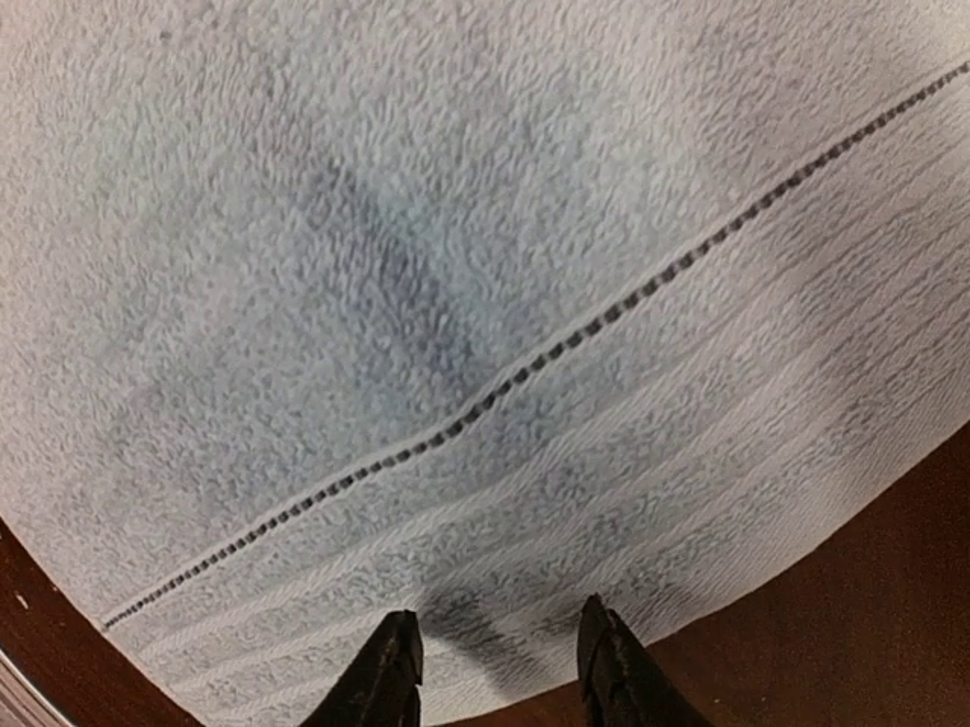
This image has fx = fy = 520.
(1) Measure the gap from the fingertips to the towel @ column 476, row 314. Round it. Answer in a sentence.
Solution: Right now, the towel @ column 476, row 314 is 0.06 m from the gripper tips.
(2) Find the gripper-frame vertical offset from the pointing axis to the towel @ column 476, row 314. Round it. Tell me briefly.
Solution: Shift 0.06 m up.
